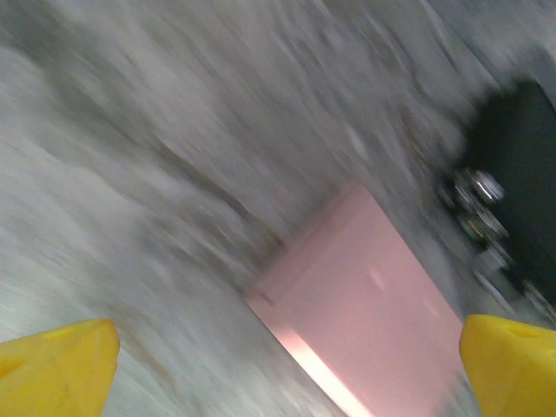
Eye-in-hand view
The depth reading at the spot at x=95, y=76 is 23.8 centimetres.
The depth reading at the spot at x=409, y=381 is 29.5 centimetres.
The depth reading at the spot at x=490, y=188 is 34.9 centimetres.
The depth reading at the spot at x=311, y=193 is 31.5 centimetres.
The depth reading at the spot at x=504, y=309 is 43.5 centimetres.
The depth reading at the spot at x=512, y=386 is 7.3 centimetres.
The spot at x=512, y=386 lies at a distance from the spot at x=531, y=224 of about 37.2 centimetres.
